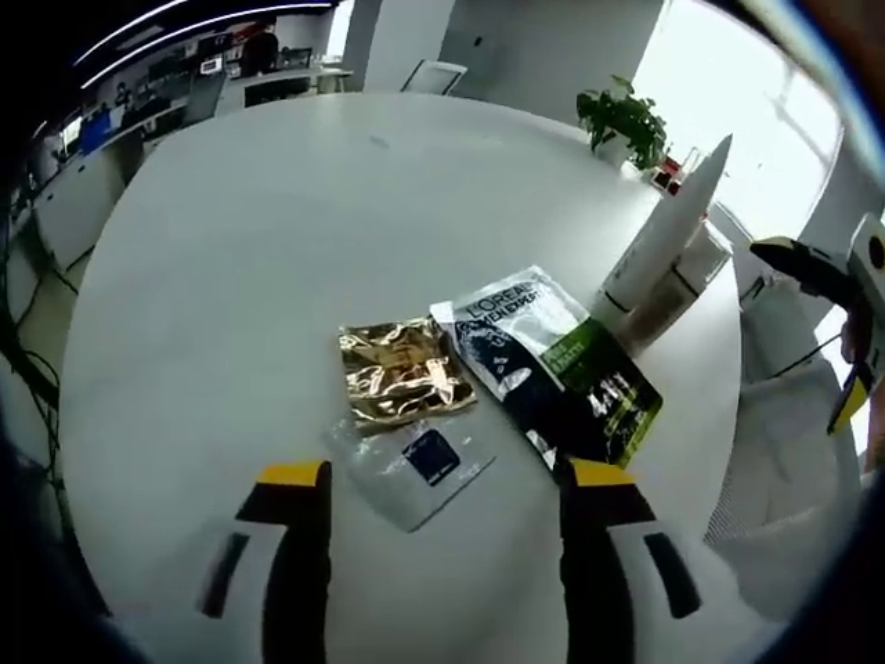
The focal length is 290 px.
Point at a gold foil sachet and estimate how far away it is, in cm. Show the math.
Location: (403, 374)
Endpoints: (346, 383), (451, 358)
Span in pixels = √((451 − 346)² + (383 − 358)²) = 108 px
Real span ≈ 5.9 cm
Distance = focal length × real span ÷ span in pixels = 290 × 5.9 ÷ 108 = 15.8 cm
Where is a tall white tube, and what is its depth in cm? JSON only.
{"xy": [664, 227], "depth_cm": 13.6}
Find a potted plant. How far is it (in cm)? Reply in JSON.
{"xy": [624, 121], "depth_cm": 63.2}
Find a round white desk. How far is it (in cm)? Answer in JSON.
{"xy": [208, 277], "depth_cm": 15.9}
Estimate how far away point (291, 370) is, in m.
0.14
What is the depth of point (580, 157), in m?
0.65
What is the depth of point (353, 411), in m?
0.13
